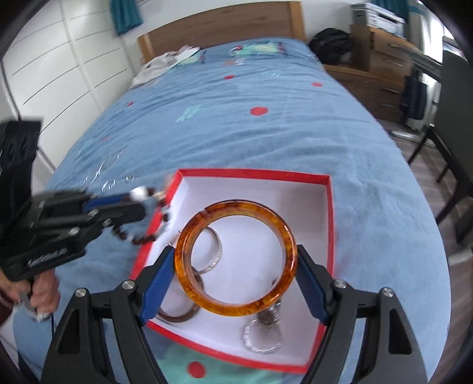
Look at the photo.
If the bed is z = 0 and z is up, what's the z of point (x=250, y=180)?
21 mm
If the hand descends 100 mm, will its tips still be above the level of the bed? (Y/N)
N
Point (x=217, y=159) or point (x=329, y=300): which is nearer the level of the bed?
point (x=217, y=159)
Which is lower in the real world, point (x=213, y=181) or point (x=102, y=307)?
point (x=213, y=181)
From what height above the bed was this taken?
193 mm
